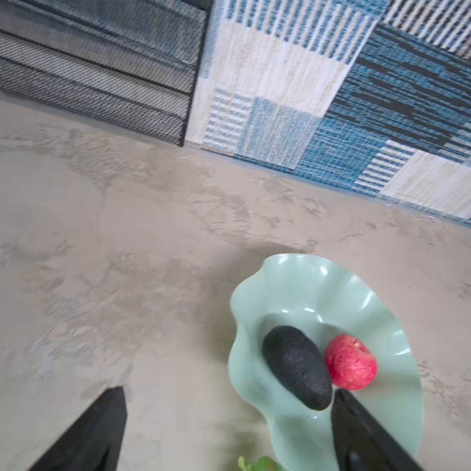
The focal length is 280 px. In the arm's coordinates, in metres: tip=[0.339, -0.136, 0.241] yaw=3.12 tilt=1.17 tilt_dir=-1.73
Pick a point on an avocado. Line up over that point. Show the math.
Avocado: at (293, 356)
Spot straight below the gripper: (152, 460)
Gap right in the picture ~ 0.128 m
Gap up in the picture ~ 0.081 m
Picture right, in the arm's axes = (cos(yaw), sin(yaw)) = (cos(3.12), sin(3.12)) = (-1.000, 0.022)
Picture up, in the arm's axes = (-sin(yaw), cos(yaw)) = (-0.022, -1.000)
Move = gap right * picture right + gap up * picture up = 0.128 * (-1.000, 0.022) + 0.081 * (-0.022, -1.000) = (-0.130, -0.078) m
New position = tip + move = (0.339, -0.136) + (-0.130, -0.078) = (0.209, -0.214) m
Distance to move = sqrt((-0.130)**2 + (-0.078)**2) = 0.152 m
Already lined up (within 0.02 m)? 0.152 >= 0.02, so no
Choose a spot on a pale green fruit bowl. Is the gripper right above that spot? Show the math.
Pale green fruit bowl: at (302, 291)
Spot straight below the gripper: (152, 460)
Gap right in the picture ~ 0.164 m
Gap up in the picture ~ 0.168 m
Picture right, in the arm's axes = (cos(yaw), sin(yaw)) = (cos(3.12), sin(3.12)) = (-1.000, 0.022)
Picture up, in the arm's axes = (-sin(yaw), cos(yaw)) = (-0.022, -1.000)
Move = gap right * picture right + gap up * picture up = 0.164 * (-1.000, 0.022) + 0.168 * (-0.022, -1.000) = (-0.168, -0.164) m
New position = tip + move = (0.339, -0.136) + (-0.168, -0.164) = (0.171, -0.300) m
Distance to move = sqrt((-0.168)**2 + (-0.164)**2) = 0.235 m
Lined up (within 0.02 m)? 0.235 >= 0.02, so no
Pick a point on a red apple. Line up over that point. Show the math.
Red apple: at (349, 358)
Spot straight below the gripper: (152, 460)
Gap right in the picture ~ 0.197 m
Gap up in the picture ~ 0.083 m
Picture right, in the arm's axes = (cos(yaw), sin(yaw)) = (cos(3.12), sin(3.12)) = (-1.000, 0.022)
Picture up, in the arm's axes = (-sin(yaw), cos(yaw)) = (-0.022, -1.000)
Move = gap right * picture right + gap up * picture up = 0.197 * (-1.000, 0.022) + 0.083 * (-0.022, -1.000) = (-0.199, -0.079) m
New position = tip + move = (0.339, -0.136) + (-0.199, -0.079) = (0.140, -0.215) m
Distance to move = sqrt((-0.199)**2 + (-0.079)**2) = 0.214 m
Already lined up (within 0.02 m)? 0.214 >= 0.02, so no
